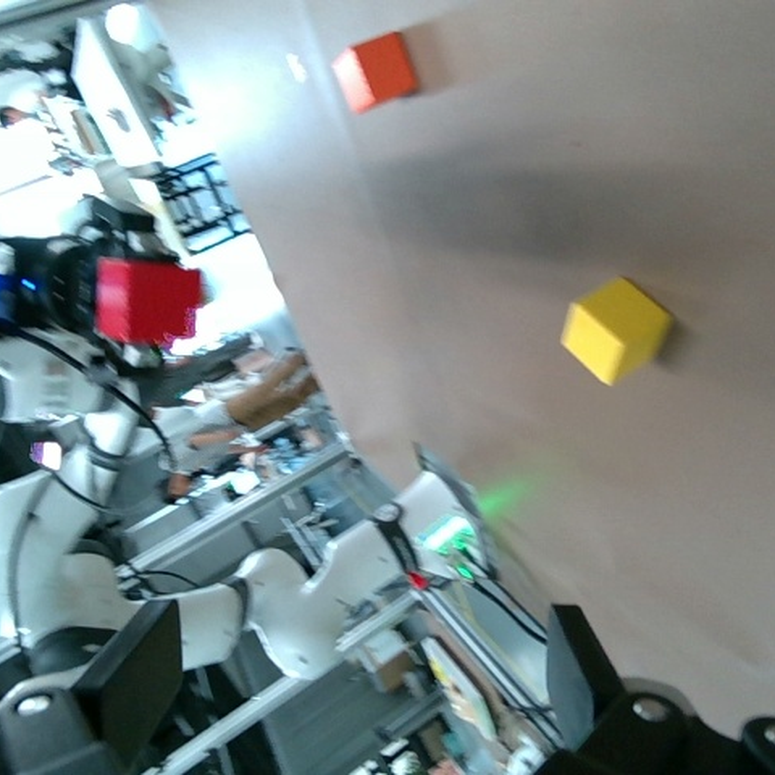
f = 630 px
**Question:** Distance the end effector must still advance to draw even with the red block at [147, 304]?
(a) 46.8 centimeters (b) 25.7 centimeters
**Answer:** (b)

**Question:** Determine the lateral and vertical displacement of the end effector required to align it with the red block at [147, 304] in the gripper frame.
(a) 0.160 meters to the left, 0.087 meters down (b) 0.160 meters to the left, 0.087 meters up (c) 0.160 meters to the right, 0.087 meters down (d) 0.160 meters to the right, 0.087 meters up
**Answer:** (b)

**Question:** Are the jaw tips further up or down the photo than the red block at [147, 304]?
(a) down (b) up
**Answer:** (a)

